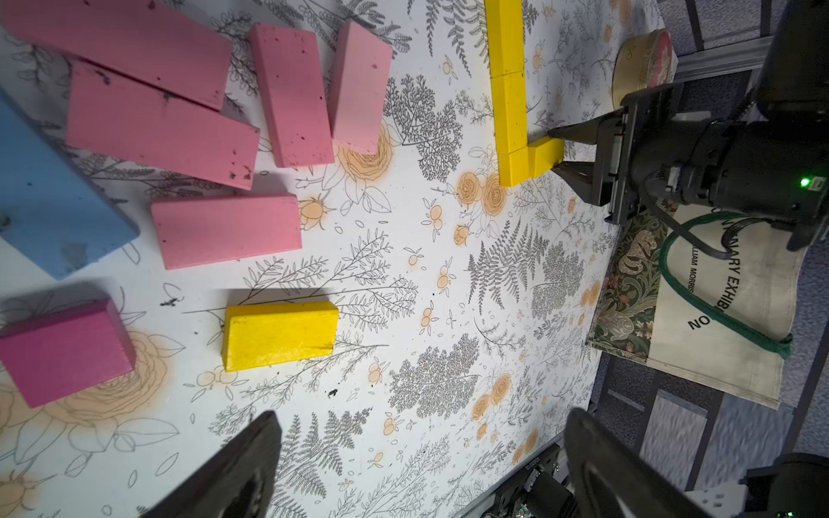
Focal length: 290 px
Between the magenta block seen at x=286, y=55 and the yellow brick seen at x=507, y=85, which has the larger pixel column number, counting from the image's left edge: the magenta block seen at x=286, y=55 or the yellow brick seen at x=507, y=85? the yellow brick
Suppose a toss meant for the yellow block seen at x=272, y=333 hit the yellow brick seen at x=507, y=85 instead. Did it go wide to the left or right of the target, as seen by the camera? right
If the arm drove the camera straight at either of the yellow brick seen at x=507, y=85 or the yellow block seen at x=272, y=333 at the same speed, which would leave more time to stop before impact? the yellow brick
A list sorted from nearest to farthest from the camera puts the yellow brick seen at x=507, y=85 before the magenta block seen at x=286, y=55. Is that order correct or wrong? wrong
